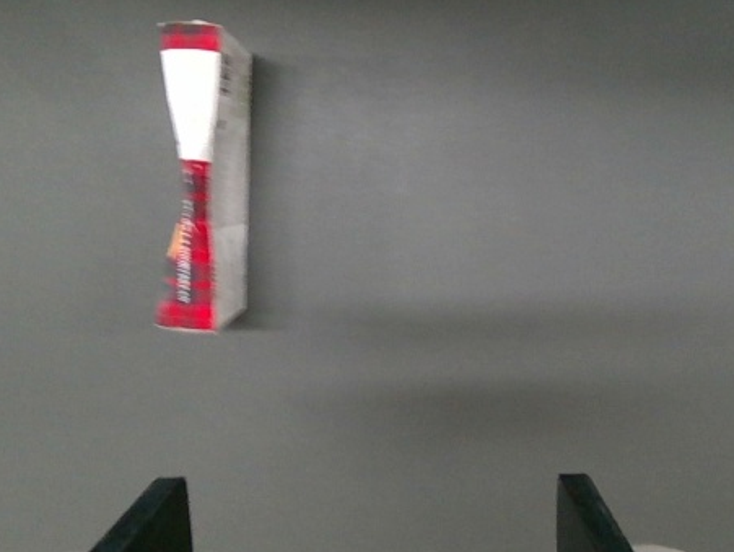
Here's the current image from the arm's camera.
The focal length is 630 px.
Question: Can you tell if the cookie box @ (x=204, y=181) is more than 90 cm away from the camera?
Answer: Nope.

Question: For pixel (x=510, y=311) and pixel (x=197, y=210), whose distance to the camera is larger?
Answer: pixel (x=510, y=311)

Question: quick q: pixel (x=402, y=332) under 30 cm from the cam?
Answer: Nope.

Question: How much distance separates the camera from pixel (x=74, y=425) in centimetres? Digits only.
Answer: 58.4

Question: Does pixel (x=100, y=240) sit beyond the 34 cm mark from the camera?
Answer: Yep.

